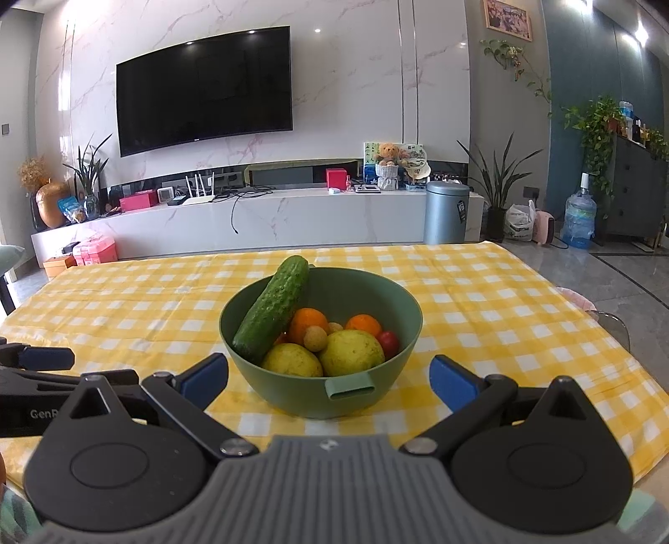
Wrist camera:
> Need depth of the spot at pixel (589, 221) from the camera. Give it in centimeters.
Estimated at 172.0 cm.
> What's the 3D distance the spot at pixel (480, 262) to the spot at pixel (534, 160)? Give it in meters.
About 2.051 m, straight-line.
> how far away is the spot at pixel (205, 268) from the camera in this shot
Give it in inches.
I'd say 23.6 in.
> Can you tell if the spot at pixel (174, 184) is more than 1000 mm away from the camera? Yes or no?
Yes.
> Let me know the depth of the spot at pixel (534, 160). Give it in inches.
75.3 in, roughly.
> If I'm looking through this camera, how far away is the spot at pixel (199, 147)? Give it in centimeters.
It's 180.3 cm away.
